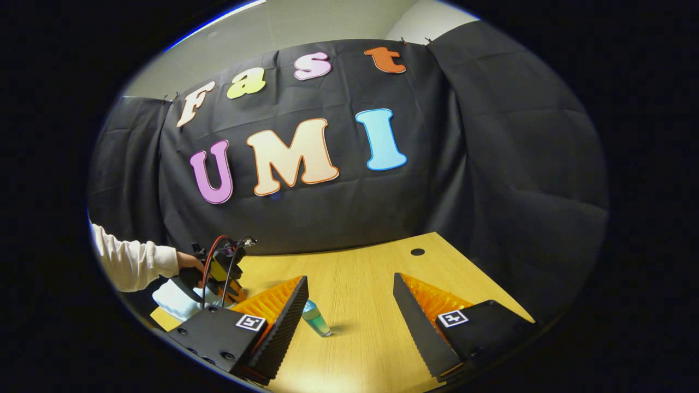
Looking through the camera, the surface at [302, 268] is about 623 millimetres away.
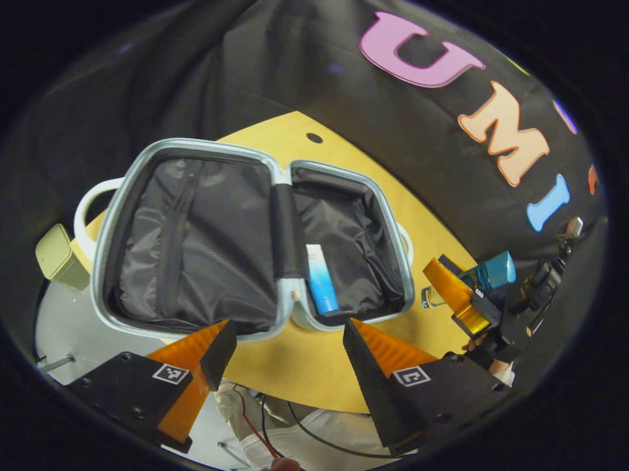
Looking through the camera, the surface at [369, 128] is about 584 millimetres away.
